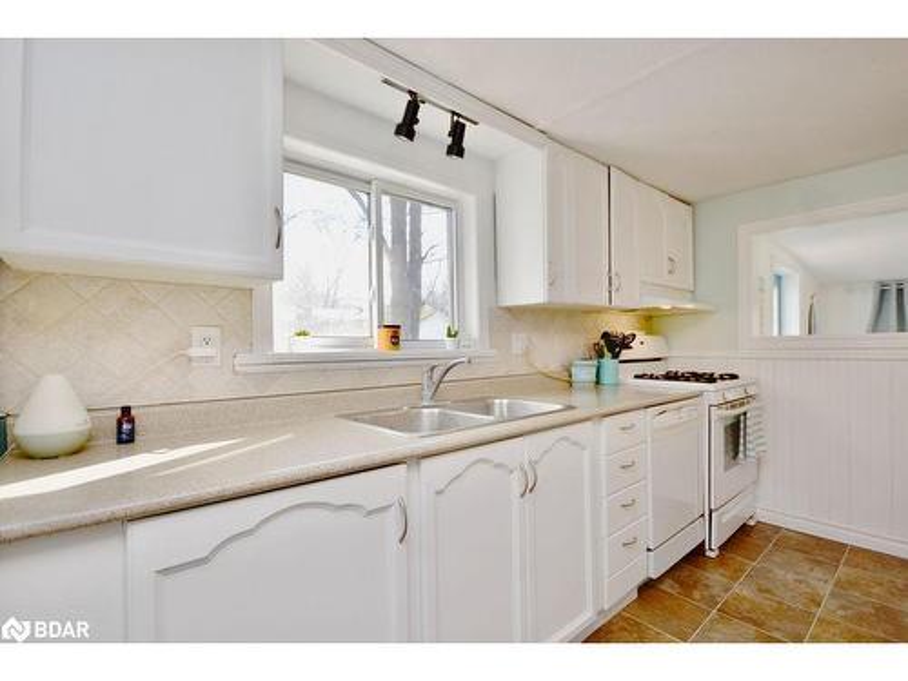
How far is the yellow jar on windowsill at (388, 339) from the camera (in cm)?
188.4
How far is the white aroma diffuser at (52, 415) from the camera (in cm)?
102.5
